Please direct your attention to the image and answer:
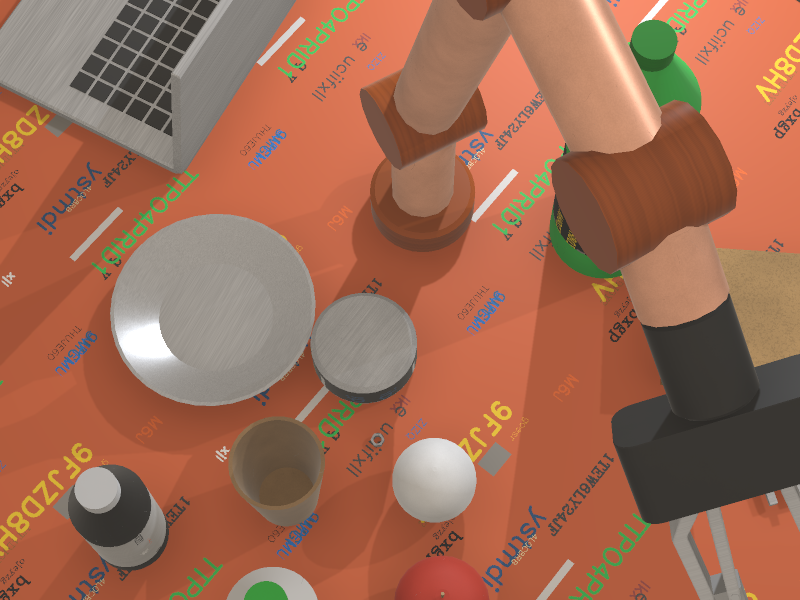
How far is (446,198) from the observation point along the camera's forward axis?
1264 millimetres

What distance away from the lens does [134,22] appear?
1372 millimetres

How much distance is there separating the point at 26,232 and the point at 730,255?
23.01 inches

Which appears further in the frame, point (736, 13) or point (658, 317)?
point (736, 13)

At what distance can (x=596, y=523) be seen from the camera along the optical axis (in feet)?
4.001

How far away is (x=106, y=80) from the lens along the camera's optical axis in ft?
4.429

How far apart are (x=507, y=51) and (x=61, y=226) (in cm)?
41.5

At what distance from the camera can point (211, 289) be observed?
50.74 inches

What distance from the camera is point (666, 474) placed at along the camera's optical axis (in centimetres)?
85.0

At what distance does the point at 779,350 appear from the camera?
1227 millimetres

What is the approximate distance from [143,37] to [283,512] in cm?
46.7

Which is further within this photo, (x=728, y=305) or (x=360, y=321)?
(x=360, y=321)

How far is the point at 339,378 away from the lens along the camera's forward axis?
4.027 feet

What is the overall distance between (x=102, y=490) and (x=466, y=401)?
31.7 cm

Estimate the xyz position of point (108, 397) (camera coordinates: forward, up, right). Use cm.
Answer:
(126.0, -7.9, -23.6)

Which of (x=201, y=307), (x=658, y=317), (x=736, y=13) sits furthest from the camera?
(x=736, y=13)

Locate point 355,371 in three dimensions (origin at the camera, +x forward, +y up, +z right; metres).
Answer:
(1.229, -0.056, -0.035)
